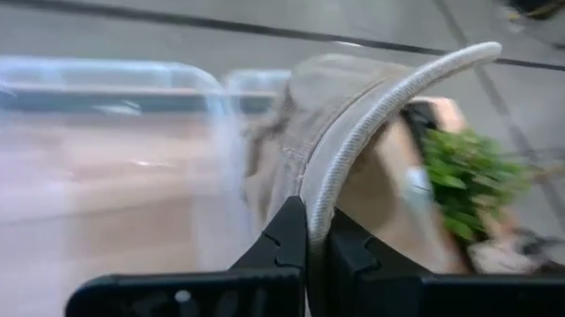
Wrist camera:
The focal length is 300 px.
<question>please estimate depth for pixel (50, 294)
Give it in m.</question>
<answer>0.307 m</answer>
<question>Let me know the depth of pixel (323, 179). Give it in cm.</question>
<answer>8.4 cm</answer>
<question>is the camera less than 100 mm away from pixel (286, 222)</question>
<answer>Yes</answer>
